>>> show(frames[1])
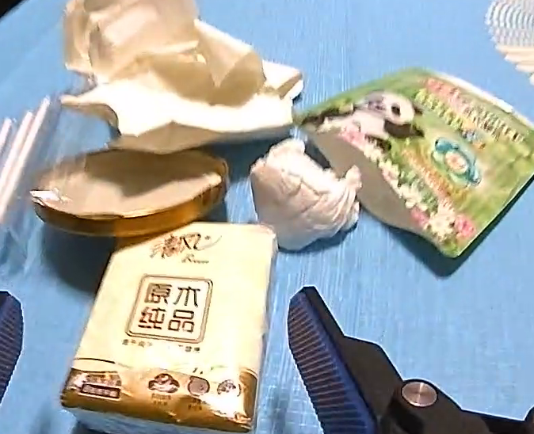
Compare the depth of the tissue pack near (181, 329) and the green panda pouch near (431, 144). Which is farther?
the green panda pouch
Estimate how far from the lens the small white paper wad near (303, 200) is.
17.6cm
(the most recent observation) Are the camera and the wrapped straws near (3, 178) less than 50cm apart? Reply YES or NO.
YES
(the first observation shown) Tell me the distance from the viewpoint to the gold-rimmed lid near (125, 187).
17.9cm
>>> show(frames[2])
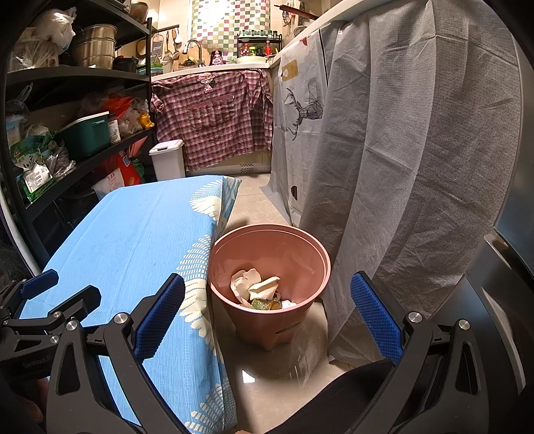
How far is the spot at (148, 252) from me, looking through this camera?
35.8cm
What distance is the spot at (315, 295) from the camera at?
32.1cm
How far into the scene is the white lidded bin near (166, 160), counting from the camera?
109.8cm
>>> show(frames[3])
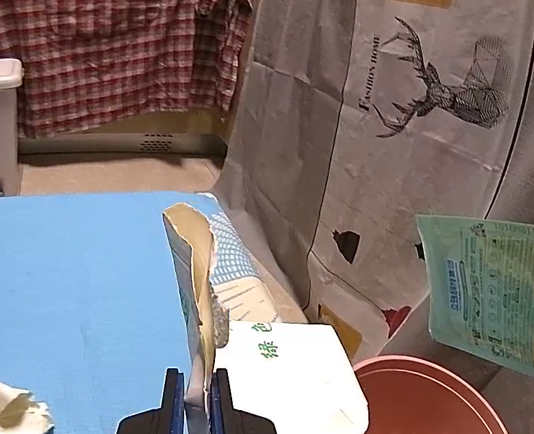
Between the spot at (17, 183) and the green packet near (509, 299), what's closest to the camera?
the green packet near (509, 299)
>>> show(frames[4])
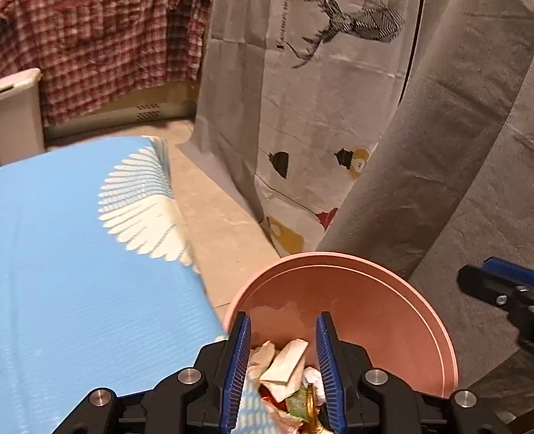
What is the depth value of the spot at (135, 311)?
20.7cm
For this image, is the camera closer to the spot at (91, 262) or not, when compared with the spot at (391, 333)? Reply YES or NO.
YES
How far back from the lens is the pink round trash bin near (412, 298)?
31.6cm
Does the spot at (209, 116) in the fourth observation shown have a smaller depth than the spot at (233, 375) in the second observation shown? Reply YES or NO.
NO
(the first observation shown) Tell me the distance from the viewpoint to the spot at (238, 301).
14.2cm
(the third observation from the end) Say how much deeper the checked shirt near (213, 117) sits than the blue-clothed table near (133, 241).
81.3cm
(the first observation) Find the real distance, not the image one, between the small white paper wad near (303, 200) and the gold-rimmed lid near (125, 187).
6.7cm
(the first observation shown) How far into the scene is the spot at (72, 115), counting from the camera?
24.3cm
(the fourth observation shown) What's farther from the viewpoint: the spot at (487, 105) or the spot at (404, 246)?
the spot at (404, 246)
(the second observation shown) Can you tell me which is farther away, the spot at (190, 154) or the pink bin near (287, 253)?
the spot at (190, 154)
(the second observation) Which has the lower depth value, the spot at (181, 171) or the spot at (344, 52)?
the spot at (344, 52)
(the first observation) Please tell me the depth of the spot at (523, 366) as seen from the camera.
15.3cm
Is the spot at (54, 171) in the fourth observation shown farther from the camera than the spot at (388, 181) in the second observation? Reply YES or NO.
YES
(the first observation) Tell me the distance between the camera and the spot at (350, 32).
30.4cm
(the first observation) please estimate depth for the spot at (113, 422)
12.5cm
